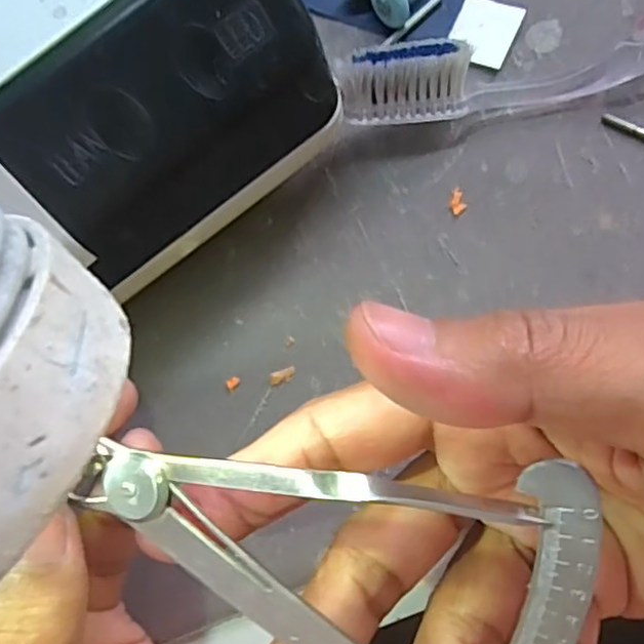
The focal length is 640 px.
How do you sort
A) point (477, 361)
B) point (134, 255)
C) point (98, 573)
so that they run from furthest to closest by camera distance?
point (134, 255) → point (98, 573) → point (477, 361)

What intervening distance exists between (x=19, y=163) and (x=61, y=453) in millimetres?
101

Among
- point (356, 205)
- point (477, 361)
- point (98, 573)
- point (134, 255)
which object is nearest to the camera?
point (477, 361)

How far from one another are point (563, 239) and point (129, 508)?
13.7 centimetres

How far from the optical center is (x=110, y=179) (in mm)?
156

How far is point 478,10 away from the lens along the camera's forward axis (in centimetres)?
20.8

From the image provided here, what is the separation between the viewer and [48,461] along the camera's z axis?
0.07 meters

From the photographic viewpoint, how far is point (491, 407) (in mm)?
94

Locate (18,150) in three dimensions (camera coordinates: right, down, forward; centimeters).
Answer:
(-6.3, -3.5, 15.0)

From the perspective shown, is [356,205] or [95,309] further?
[356,205]

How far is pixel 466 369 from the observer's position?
9.4 cm

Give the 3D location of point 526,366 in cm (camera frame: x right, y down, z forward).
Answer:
(3.0, 0.7, 9.3)

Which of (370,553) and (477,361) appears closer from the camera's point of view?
(477,361)

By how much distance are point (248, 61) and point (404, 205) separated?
0.208 feet

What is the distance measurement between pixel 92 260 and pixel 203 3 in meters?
0.06

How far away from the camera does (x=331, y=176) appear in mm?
204

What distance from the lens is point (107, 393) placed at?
7.6 cm

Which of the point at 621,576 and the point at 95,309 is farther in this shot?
the point at 621,576

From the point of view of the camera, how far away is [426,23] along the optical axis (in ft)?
0.69

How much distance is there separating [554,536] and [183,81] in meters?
0.12

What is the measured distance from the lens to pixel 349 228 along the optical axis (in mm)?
199

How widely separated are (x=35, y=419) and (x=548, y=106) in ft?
0.59

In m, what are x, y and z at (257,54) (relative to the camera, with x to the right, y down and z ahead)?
(-0.013, -0.058, 0.155)
